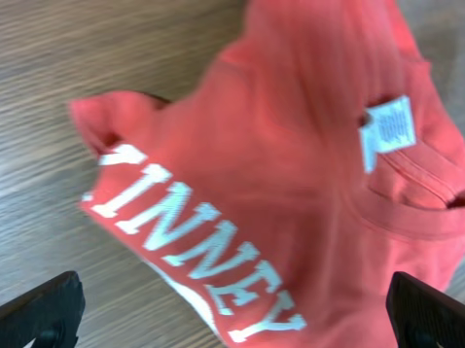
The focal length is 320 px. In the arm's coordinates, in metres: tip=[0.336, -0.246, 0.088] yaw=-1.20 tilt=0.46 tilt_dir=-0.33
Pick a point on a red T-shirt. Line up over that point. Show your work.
Red T-shirt: pixel (235, 193)
Going straight down, the gripper lands at: (199, 235)
Gap right in the image ≈ 0.017 m
Gap up in the image ≈ 0.019 m
Image right, in the arm's axes = (cos(yaw), sin(yaw)) = (cos(-1.20), sin(-1.20)) = (0.362, -0.932)
Image up, in the arm's axes = (-sin(yaw), cos(yaw)) = (0.932, 0.362)
Move = gap right × image right + gap up × image up = 0.017 × (0.362, -0.932) + 0.019 × (0.932, 0.362) = (0.024, -0.009) m
Goal = tip + move = (0.336, -0.246) + (0.024, -0.009) = (0.360, -0.255) m
Length of the move = √(0.024² + (-0.009)²) = 0.026 m
Lined up before moving (within 0.02 m)? 0.026 ≥ 0.02, so no
